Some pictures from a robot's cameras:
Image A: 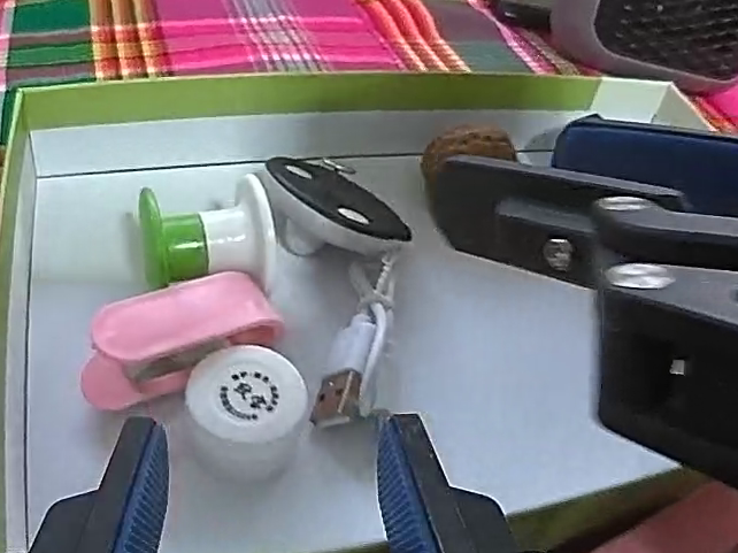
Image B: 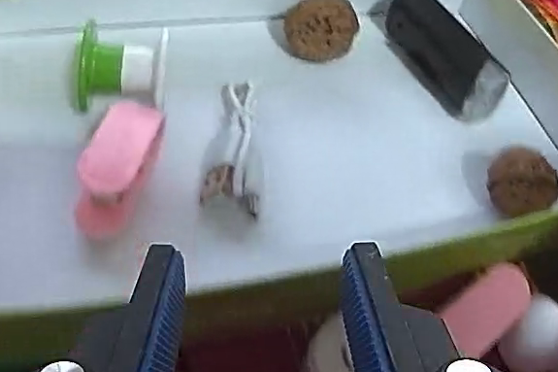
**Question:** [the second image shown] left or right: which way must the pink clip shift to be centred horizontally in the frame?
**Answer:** right

